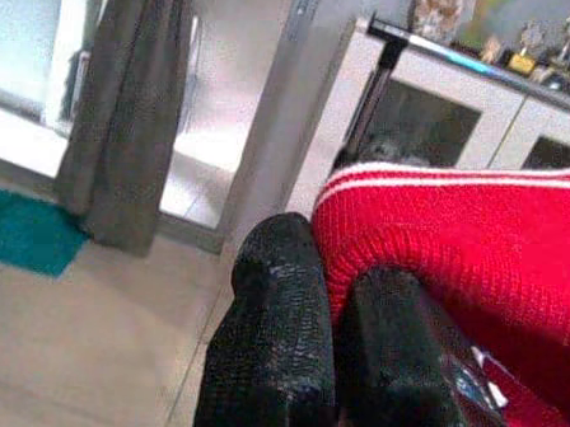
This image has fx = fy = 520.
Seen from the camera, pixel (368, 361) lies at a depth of 6.1 centimeters.
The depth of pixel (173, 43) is 114.7 centimeters.
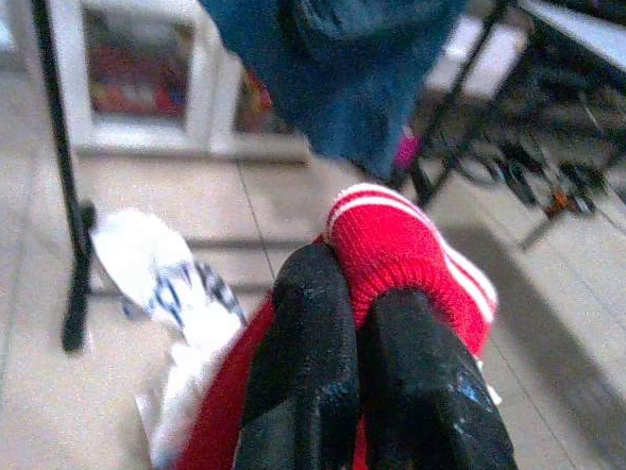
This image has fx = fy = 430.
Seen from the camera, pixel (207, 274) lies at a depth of 91.8 centimeters.
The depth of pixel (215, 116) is 113.9 centimeters.
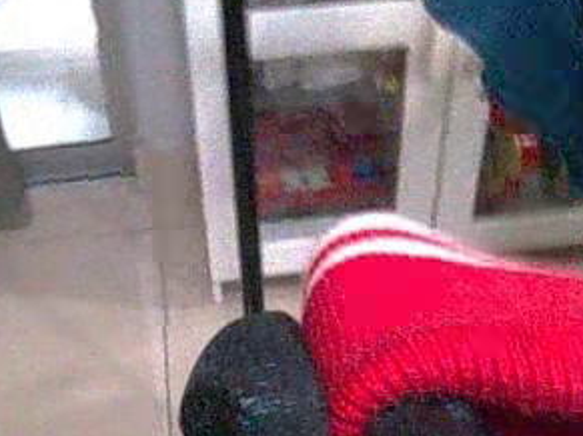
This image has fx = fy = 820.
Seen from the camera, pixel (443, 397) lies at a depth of 7.2 centimeters.
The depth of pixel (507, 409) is 7.6 centimeters.
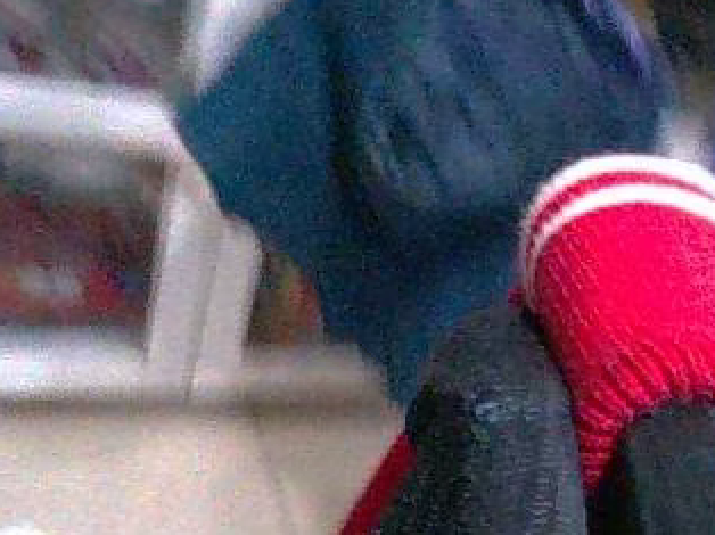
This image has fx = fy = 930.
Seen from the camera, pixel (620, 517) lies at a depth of 6.4 centimeters.
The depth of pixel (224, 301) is 121.8 centimeters.
